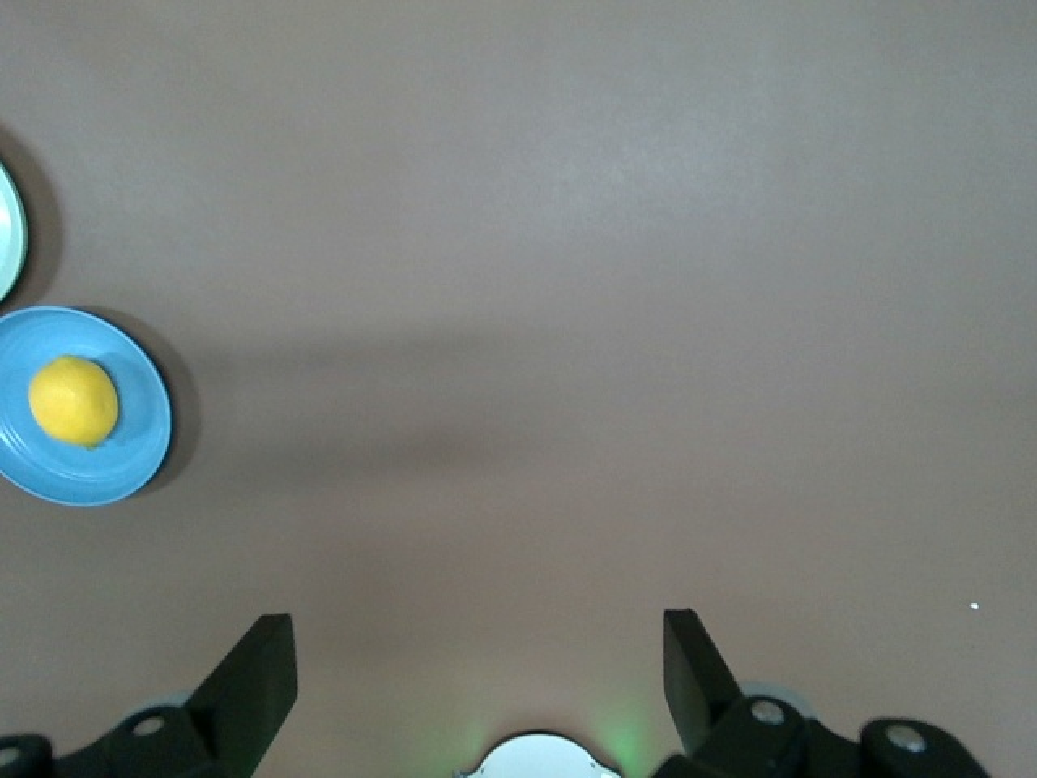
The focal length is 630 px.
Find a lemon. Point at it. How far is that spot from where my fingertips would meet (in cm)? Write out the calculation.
Where the fingertips would meet: pixel (481, 620), depth ≈ 16.4 cm
Lemon: pixel (73, 401), depth ≈ 55.9 cm
Forward = object depth − fingertip depth = 55.9 − 16.4 = 39.5 cm
Right of the fingertips ≈ -39.3 cm
Down from the fingertips ≈ -5.1 cm
Straight-line distance = √(forward² + right² + down²) = √(39.5² + (-39.3)² + (-5.1)²) = 56.0 cm
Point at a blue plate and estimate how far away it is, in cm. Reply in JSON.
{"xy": [138, 446], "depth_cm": 61.5}
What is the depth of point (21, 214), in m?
0.560
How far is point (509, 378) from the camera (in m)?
0.604
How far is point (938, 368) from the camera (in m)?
0.592
